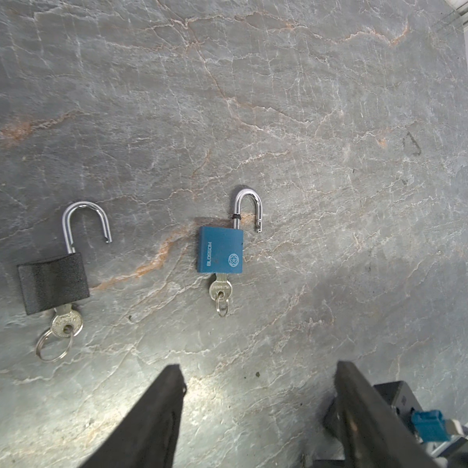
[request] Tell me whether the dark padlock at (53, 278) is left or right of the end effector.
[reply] left
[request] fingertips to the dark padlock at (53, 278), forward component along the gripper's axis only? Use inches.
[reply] 2.6 in
